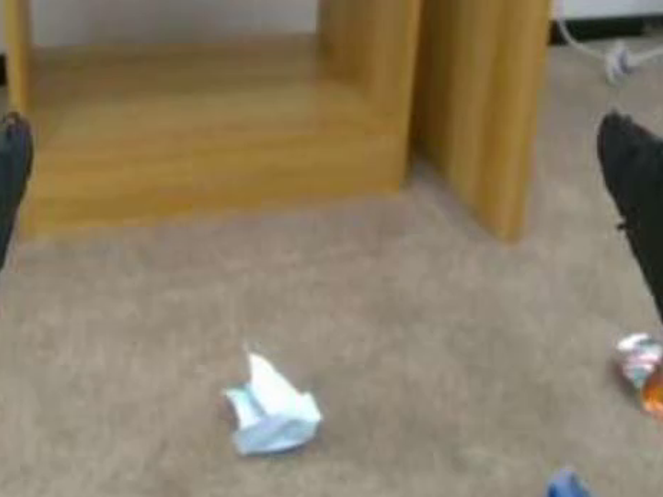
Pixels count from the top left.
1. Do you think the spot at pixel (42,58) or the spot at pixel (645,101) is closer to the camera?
spot at pixel (42,58)
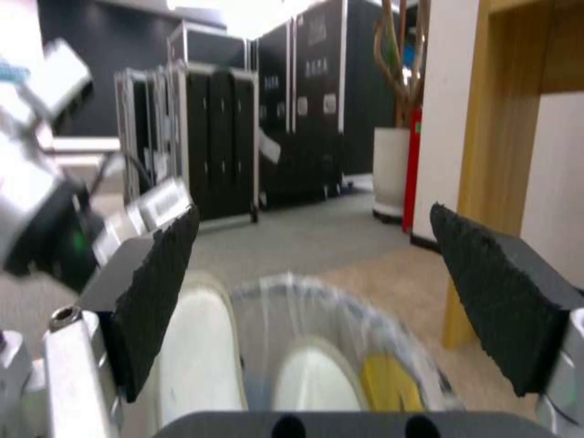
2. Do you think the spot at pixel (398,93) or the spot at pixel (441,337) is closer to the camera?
spot at pixel (441,337)
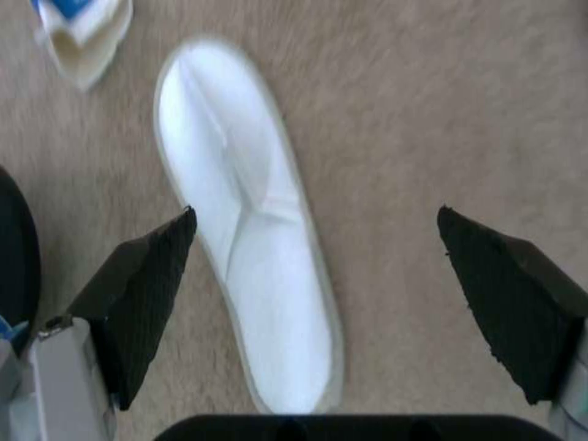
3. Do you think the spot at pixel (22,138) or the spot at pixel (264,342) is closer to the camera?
spot at pixel (264,342)
